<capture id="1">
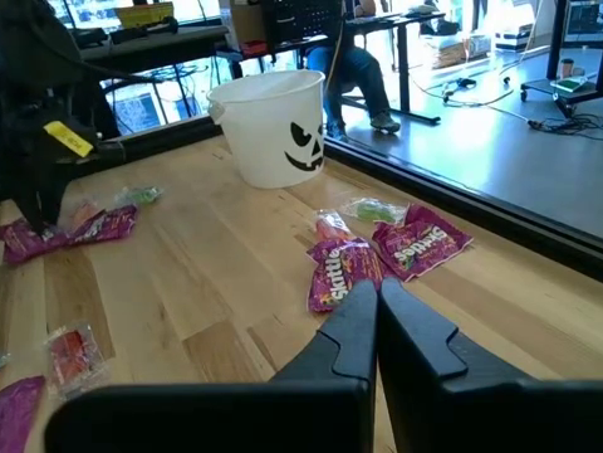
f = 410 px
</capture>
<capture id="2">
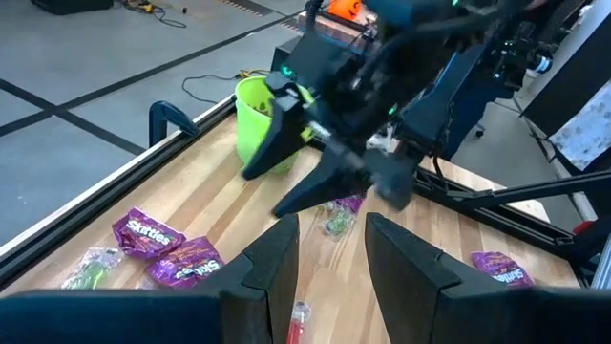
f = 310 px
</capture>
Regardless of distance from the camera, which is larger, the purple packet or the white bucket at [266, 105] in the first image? the white bucket
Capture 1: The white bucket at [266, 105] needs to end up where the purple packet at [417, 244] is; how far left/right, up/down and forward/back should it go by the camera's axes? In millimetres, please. 148 millimetres to the right, 150 millimetres down, 87 millimetres back
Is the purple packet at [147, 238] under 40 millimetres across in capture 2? no
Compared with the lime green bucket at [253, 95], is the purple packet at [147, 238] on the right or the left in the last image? left
